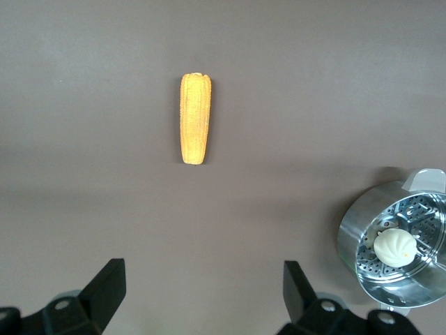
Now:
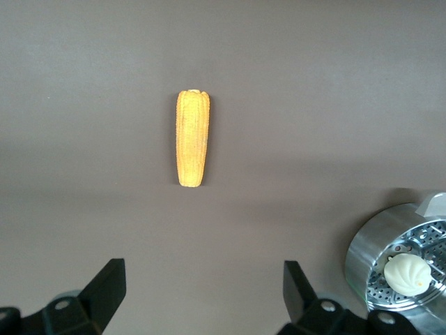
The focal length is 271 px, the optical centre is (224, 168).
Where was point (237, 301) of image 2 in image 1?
[236, 274]
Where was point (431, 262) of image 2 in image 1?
[418, 236]
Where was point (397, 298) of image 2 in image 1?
[386, 271]
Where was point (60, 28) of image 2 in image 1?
[71, 15]
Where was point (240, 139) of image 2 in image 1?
[239, 120]
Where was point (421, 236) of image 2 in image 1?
[408, 213]
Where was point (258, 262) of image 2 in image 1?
[257, 237]
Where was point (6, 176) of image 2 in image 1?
[21, 156]
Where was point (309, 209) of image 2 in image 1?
[304, 187]
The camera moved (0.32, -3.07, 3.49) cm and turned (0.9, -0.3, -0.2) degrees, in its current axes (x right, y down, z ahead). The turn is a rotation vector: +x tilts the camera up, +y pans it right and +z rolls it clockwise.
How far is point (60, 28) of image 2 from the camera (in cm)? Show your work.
Match in image 1: (71, 15)
Lens distortion: small
Corrected for the turn = (71, 15) rotated by (-0.9, 0.3, 0.2) degrees = (75, 20)
Disparity in x = 75 − 60 = 15 px
Pixels from centre = 75 − 224 = -149 px
Depth = (focal length × move right − pixels from centre × move ahead) / disparity = (271 × 0.32 − (-149) × 3.49) / 15 = (86.72 − (-520.01)) / 15 = 606.73 / 15 = 40.4 cm
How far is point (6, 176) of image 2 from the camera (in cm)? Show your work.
Match in image 1: (21, 156)
Lens distortion: small
Corrected for the turn = (21, 156) rotated by (-0.9, 0.3, 0.2) degrees = (23, 160)
Disparity in x = 23 − 6 = 17 px
Pixels from centre = 23 − 224 = -201 px
Depth = (focal length × move right − pixels from centre × move ahead) / disparity = (271 × 0.32 − (-201) × 3.49) / 17 = (86.72 − (-701.49)) / 17 = 788.21 / 17 = 46.4 cm
